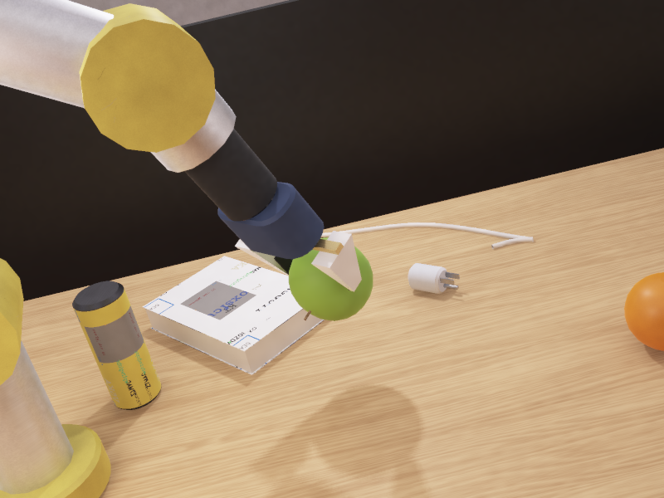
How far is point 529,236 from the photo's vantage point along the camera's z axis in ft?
3.16

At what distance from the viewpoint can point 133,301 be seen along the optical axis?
1.04 m

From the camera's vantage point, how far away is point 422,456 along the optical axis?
675mm

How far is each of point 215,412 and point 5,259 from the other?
610 mm

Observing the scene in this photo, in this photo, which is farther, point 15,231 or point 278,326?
point 15,231

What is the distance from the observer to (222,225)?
1.24 m

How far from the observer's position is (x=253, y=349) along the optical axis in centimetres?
83.2

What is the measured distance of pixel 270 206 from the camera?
64.9 centimetres

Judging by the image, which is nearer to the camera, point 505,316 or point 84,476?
point 84,476

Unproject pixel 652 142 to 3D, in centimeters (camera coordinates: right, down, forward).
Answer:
(52.4, -17.4, 126.5)

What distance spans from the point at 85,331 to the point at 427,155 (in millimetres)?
645

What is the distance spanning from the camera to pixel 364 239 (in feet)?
3.48

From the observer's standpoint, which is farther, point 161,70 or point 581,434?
point 581,434

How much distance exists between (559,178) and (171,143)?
0.70m

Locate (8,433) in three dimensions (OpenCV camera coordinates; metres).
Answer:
(-0.275, 0.157, 0.660)

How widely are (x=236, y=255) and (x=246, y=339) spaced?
0.28m

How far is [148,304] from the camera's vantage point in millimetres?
956

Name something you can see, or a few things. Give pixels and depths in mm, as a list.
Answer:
- can [117,344]: 784 mm
- book [232,314]: 893 mm
- plug [431,278]: 886 mm
